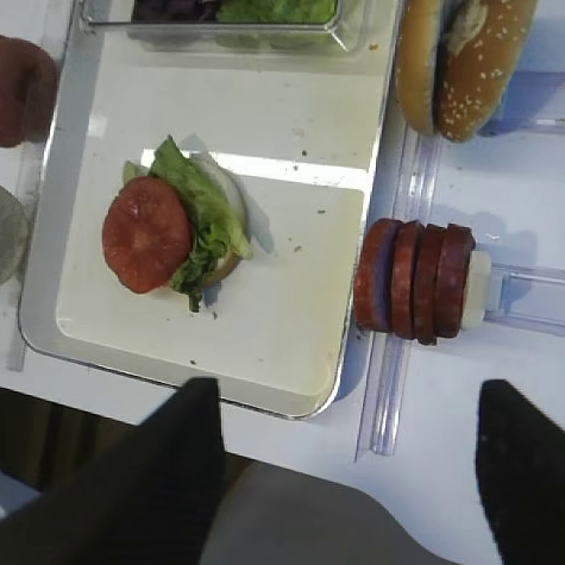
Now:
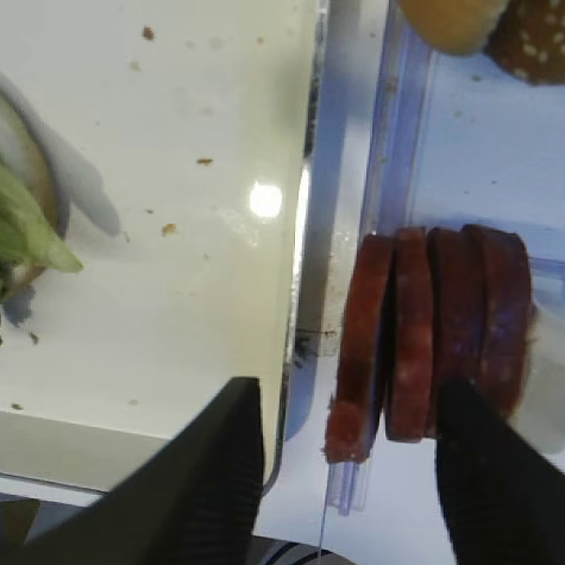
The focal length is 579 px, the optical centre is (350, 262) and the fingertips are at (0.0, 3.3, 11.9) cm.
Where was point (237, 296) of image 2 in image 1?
[328, 288]
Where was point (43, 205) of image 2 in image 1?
[240, 228]
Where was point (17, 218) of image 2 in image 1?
[228, 225]
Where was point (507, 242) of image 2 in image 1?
[461, 226]
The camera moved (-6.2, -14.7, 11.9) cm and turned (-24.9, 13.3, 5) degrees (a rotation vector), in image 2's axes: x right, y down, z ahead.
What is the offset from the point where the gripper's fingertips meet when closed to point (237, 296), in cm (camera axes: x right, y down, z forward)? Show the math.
Same point in image 1: (328, 288)
Lens distortion: small
With the camera's turn undone = (328, 288) rotated by (24.9, -13.3, -5) degrees = (171, 28)
Shift in y = 28 - 296 = -268 px
Pixels from centre = 28 - 262 = -234 px
Depth = (focal length × move down - pixels from centre × move ahead) / shift = (579 × (-14.7) - (-234) × 11.9) / (-268) = (-8511.3 - (-2784.6)) / (-268) = -5726.7 / (-268) = 21.4 cm
Right of the camera = (x - centre x) × depth / focal length = (237 - 350) × 21.4 / 579 = -4.2 cm
Down from the camera = (y - centre y) × depth / focal length = (296 - 262) × 21.4 / 579 = 1.3 cm
From the fingertips = (right, down, depth) - fingertips = (-4.2, 1.3, 21.4) - (0.0, 3.3, 11.9) = (-4.2, -2.0, 9.5) cm
If I closed now, would that point be between the fingertips? no
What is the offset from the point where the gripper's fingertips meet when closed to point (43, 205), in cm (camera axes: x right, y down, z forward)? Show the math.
Same point in image 1: (240, 228)
Lens distortion: small
With the camera's turn undone = (240, 228) rotated by (24.9, -13.3, -5) degrees = (47, -46)
Shift in y = -46 - 205 = -251 px
Pixels from centre = -46 - 262 = -308 px
Depth = (focal length × move down - pixels from centre × move ahead) / shift = (579 × (-14.7) - (-308) × 11.9) / (-251) = (-8511.3 - (-3665.2)) / (-251) = -4846.1 / (-251) = 19.3 cm
Right of the camera = (x - centre x) × depth / focal length = (43 - 350) × 19.3 / 579 = -10.2 cm
Down from the camera = (y - centre y) × depth / focal length = (205 - 262) × 19.3 / 579 = -1.9 cm
From the fingertips = (right, down, depth) - fingertips = (-10.2, -1.9, 19.3) - (0.0, 3.3, 11.9) = (-10.2, -5.2, 7.4) cm
If I closed now, would that point be between the fingertips? no
